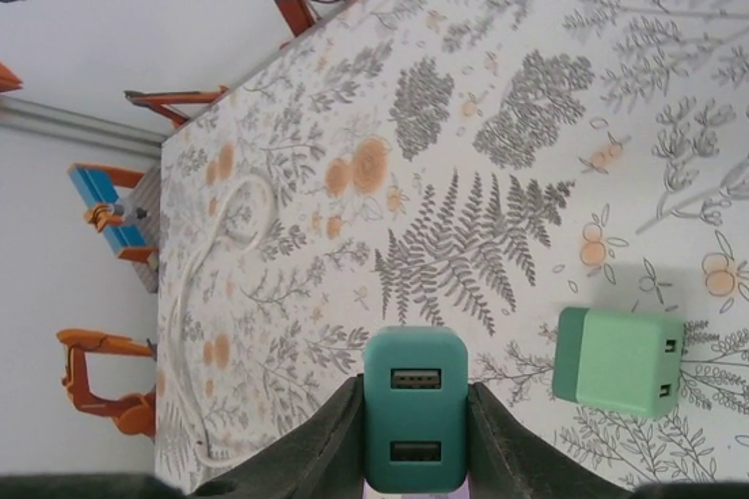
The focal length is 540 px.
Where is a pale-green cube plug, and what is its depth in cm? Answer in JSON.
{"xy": [618, 360], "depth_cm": 21.2}
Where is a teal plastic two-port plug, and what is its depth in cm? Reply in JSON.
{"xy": [415, 434], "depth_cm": 13.0}
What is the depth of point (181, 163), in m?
0.677
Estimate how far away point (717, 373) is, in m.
0.210
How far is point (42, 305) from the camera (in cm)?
71.0
